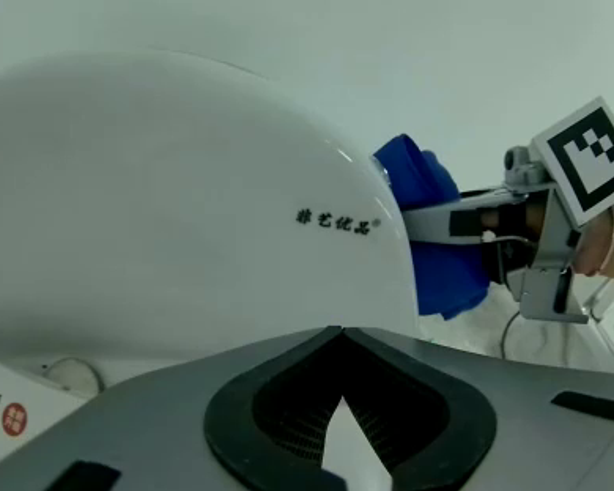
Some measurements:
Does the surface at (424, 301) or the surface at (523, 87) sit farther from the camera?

The surface at (523, 87).

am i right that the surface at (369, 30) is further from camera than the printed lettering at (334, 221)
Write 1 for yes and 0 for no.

1

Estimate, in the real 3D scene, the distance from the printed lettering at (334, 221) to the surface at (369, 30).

Around 38.9cm.

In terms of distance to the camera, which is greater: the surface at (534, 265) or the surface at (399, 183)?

The surface at (399, 183).

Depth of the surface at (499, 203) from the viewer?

Around 13.5cm.

